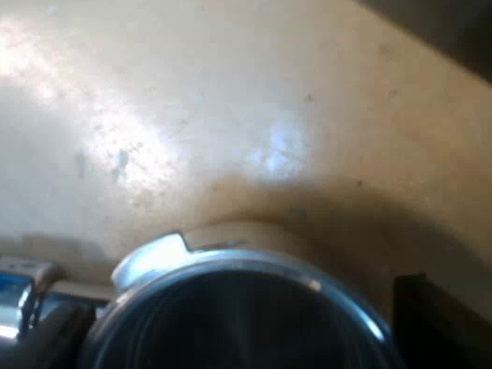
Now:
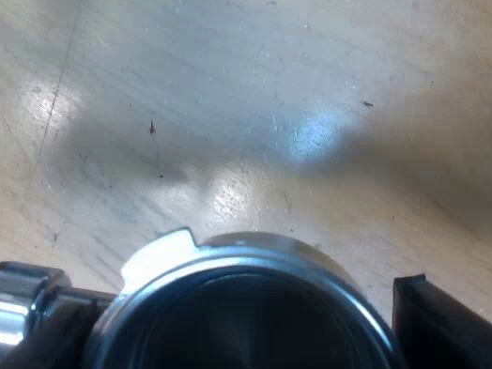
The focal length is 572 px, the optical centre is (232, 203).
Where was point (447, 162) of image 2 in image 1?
out of view
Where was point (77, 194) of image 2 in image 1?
out of view
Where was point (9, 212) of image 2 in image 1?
out of view
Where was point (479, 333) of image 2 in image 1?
on the gripper
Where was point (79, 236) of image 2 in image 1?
out of view
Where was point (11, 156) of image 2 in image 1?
out of view
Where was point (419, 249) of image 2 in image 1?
out of view
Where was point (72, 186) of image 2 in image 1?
out of view
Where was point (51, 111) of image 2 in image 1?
out of view
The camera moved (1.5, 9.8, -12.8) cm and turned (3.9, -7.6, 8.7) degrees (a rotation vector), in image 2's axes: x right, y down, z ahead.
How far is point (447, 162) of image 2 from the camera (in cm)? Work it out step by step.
Match in image 1: out of view, so can't triangulate
Depth by eye ≈ 24.9 cm
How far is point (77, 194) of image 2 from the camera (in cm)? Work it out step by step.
Match in image 1: out of view, so can't triangulate
Depth by eye ≈ 30.0 cm
